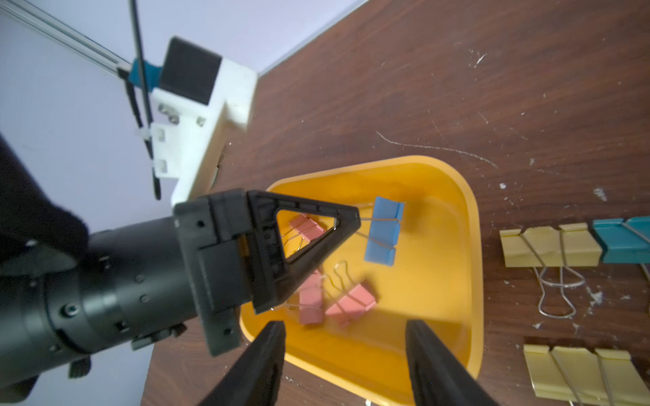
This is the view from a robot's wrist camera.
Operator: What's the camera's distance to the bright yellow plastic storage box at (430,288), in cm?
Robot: 20.8 cm
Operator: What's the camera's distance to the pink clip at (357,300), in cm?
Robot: 23.3 cm
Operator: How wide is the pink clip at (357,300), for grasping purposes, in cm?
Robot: 2.7 cm
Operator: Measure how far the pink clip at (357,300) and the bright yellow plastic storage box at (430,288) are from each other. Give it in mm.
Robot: 71 mm
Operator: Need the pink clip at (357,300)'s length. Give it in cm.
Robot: 4.7 cm
